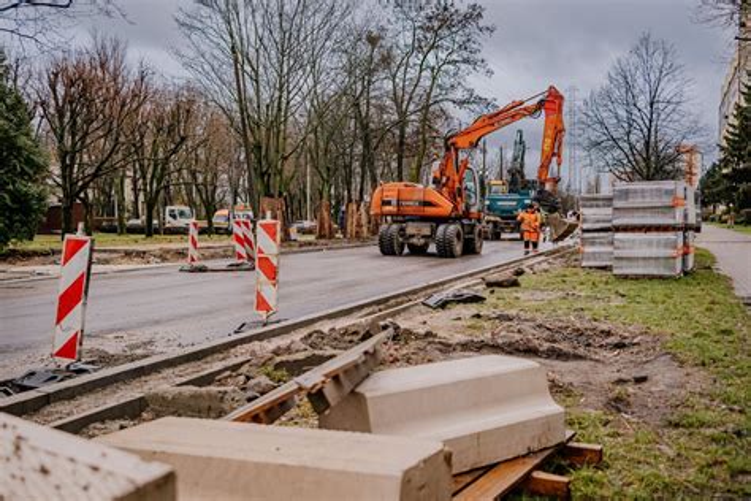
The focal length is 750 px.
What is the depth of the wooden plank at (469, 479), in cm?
363.3
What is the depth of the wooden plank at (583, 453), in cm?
418.0
